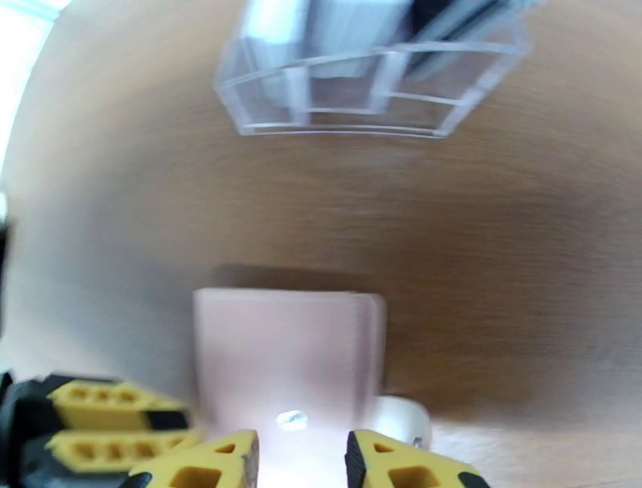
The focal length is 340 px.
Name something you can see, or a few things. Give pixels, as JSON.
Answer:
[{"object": "clear plastic rack", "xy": [368, 88]}]

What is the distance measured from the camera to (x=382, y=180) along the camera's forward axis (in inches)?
5.28

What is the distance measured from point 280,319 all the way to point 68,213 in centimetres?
21.9

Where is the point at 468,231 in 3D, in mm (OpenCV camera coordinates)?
(59, -13, 122)

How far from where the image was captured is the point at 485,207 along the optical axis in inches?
4.70

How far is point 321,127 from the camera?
0.469 ft

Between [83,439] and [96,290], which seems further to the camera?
[96,290]

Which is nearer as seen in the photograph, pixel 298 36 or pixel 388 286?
pixel 298 36

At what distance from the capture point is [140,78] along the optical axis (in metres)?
0.191

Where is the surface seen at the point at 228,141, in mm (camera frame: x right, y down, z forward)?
(-45, -63, 160)

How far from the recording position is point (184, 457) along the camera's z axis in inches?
2.64

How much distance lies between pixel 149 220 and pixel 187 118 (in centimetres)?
6.3

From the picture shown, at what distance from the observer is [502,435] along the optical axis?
0.372ft

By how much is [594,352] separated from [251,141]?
0.187 m

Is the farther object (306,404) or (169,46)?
(169,46)

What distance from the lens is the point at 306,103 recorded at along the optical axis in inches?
5.28

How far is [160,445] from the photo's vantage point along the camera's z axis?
97 mm

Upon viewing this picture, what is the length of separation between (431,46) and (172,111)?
16.2 cm
